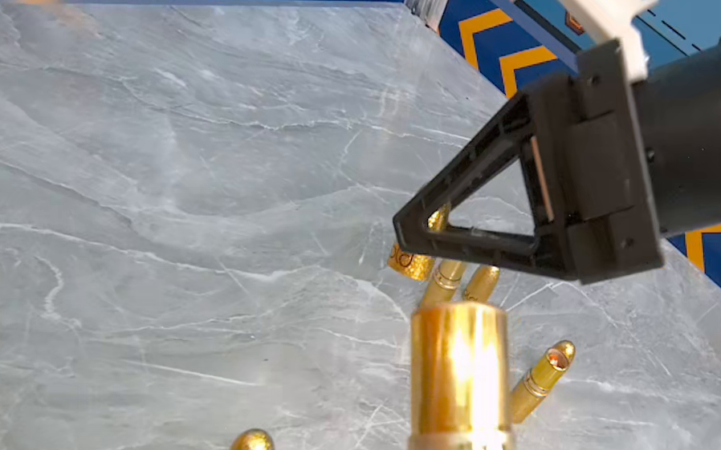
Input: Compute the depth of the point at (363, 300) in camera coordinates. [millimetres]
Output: Roughly 374 millimetres from the viewpoint.
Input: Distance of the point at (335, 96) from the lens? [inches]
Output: It's about 21.7 inches away.
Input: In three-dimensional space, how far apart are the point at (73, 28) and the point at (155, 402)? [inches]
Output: Straight line: 12.7 inches.
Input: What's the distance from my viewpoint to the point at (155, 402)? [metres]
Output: About 0.286 metres.
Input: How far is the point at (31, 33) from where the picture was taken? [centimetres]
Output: Approximately 47.5 centimetres.
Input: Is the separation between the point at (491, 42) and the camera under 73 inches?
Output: yes
